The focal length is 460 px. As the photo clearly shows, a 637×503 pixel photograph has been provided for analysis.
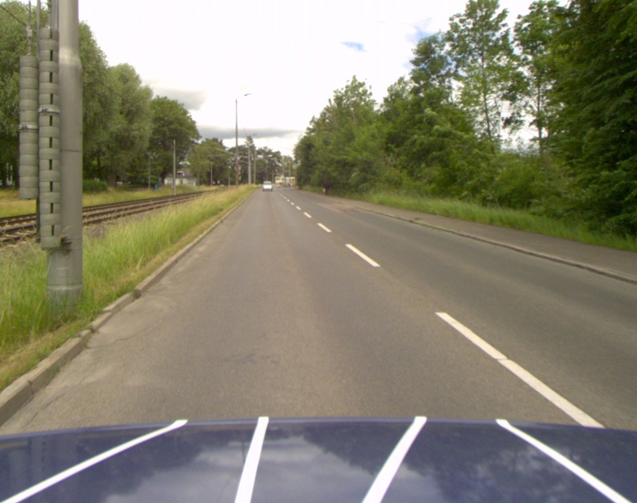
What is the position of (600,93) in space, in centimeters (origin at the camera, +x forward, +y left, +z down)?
(1448, -830, -478)

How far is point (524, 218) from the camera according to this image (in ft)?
60.2

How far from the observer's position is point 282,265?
365 inches

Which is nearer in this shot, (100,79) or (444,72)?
(444,72)

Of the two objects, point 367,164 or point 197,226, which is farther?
point 367,164

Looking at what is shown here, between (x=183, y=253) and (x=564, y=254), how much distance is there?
27.5 ft

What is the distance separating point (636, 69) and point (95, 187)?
52201 millimetres

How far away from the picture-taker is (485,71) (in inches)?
951

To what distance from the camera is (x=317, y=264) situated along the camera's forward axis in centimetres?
951

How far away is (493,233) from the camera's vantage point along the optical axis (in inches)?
581

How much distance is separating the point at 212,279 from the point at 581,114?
11.7 meters

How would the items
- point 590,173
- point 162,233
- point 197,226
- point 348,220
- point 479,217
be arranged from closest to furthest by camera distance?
point 162,233 → point 590,173 → point 197,226 → point 479,217 → point 348,220

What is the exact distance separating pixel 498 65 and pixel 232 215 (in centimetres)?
1692

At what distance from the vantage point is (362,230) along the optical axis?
53.3ft

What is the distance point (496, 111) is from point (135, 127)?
48402mm

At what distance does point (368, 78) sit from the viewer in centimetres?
4649

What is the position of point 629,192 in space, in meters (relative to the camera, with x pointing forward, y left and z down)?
(12.04, -7.32, -1.51)

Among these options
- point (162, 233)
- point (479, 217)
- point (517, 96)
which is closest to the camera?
point (162, 233)

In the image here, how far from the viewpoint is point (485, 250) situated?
11968 millimetres

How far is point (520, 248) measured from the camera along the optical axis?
1178cm

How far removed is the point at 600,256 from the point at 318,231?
767cm

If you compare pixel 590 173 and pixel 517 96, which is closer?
pixel 590 173

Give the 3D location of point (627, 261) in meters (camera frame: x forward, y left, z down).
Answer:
(10.02, -5.91, 0.10)
